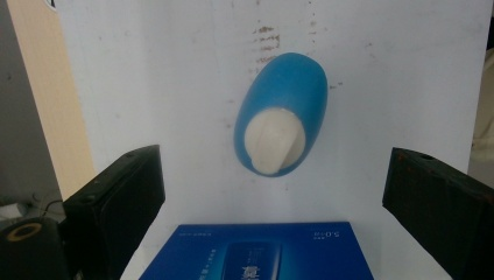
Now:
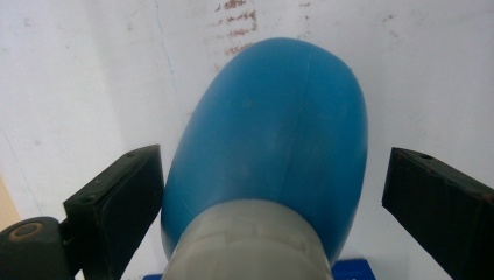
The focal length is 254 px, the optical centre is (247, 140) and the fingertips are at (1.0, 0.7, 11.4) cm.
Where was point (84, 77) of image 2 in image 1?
[159, 72]
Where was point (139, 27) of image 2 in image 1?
[200, 40]
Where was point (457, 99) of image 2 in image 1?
[416, 104]
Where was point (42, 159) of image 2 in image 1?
[118, 128]
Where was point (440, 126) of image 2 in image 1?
[406, 122]
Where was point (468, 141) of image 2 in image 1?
[426, 134]
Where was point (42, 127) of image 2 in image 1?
[123, 105]
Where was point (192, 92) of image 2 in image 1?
[232, 87]
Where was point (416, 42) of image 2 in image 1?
[387, 62]
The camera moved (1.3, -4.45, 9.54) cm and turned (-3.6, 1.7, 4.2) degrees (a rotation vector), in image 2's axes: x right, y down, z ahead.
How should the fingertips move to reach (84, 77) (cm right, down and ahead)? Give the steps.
Match in image 1: (159, 72)
Lens distortion: small
With the camera's turn undone = (159, 72) rotated by (3.6, -1.7, -4.2) degrees = (143, 61)
Shift in x = 143 - 84 = 59 px
Pixels from centre = 143 - 247 = -104 px
Depth = (focal length * move right - pixels from centre * move ahead) / shift = (254 * 1.3 - (-104) * 9.54) / 59 = (330.2 - (-992.16)) / 59 = 1322.36 / 59 = 22.4 cm
Right of the camera = (x - centre x) * depth / focal length = (84 - 247) * 22.4 / 254 = -14.4 cm
Down from the camera = (y - centre y) * depth / focal length = (77 - 140) * 22.4 / 254 = -5.6 cm
From the fingertips = (right, down, depth) - fingertips = (-14.4, -5.6, 22.4) - (1.0, 0.7, 11.4) = (-15.4, -6.3, 11.0) cm
If I closed now, would that point be between the fingertips? no
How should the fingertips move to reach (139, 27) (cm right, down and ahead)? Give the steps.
Match in image 1: (200, 40)
Lens distortion: small
With the camera's turn undone = (200, 40) rotated by (3.6, -1.7, -4.2) degrees = (183, 25)
Shift in x = 183 - 139 = 44 px
Pixels from centre = 183 - 247 = -64 px
Depth = (focal length * move right - pixels from centre * move ahead) / shift = (254 * 1.3 - (-64) * 9.54) / 44 = (330.2 - (-610.56)) / 44 = 940.76 / 44 = 21.4 cm
Right of the camera = (x - centre x) * depth / focal length = (139 - 247) * 21.4 / 254 = -9.1 cm
Down from the camera = (y - centre y) * depth / focal length = (27 - 140) * 21.4 / 254 = -9.5 cm
From the fingertips = (right, down, depth) - fingertips = (-9.1, -9.5, 21.4) - (1.0, 0.7, 11.4) = (-10.1, -10.2, 10.0) cm
If I closed now, would that point be between the fingertips? no
